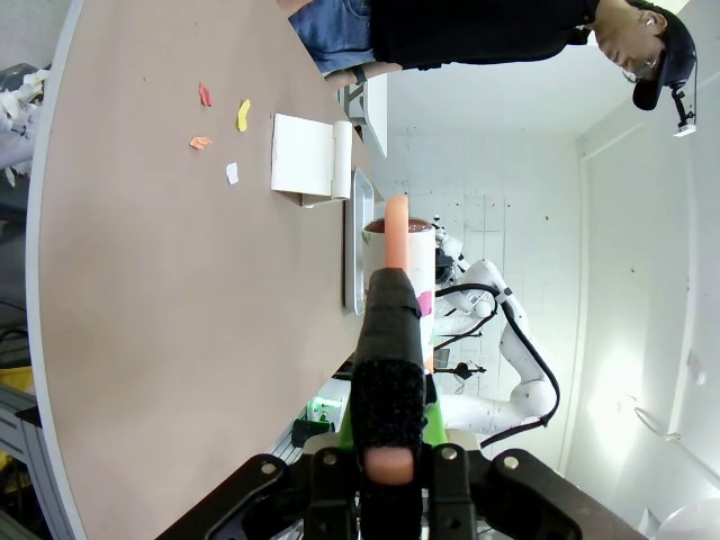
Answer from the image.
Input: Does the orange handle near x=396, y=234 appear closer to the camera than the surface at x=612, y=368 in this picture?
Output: Yes
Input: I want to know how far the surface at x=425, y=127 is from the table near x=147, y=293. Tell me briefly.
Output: Straight line: 429.3 cm.
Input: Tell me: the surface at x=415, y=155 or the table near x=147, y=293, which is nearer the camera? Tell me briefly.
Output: The table near x=147, y=293, by the look of it.
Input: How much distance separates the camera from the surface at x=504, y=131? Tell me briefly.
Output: 392.6 cm, roughly.
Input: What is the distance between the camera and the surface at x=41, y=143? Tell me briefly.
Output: It's 16.7 cm away.
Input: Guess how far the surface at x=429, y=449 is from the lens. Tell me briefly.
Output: Somewhere near 10.3 cm.
